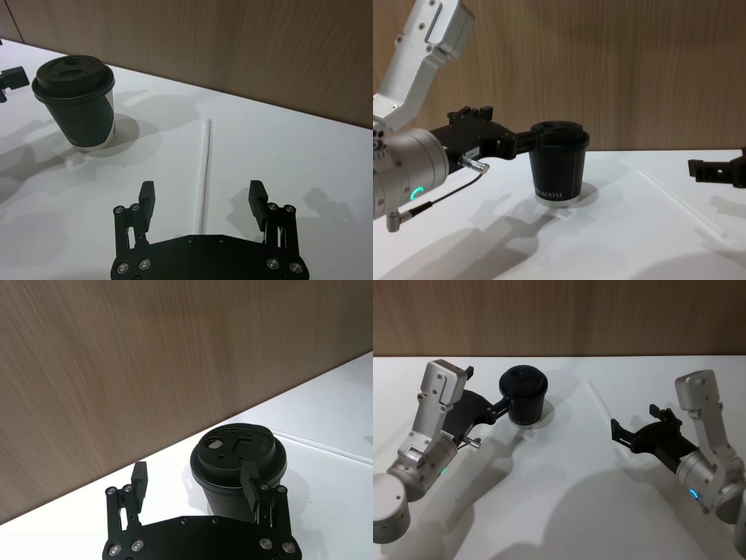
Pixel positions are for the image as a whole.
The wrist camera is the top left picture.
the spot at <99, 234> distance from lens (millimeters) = 226
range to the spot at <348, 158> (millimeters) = 316
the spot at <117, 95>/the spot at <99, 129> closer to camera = spot at <99, 129>
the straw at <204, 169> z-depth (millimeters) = 287
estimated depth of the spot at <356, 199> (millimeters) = 272
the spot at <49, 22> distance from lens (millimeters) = 406
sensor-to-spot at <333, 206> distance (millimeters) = 263
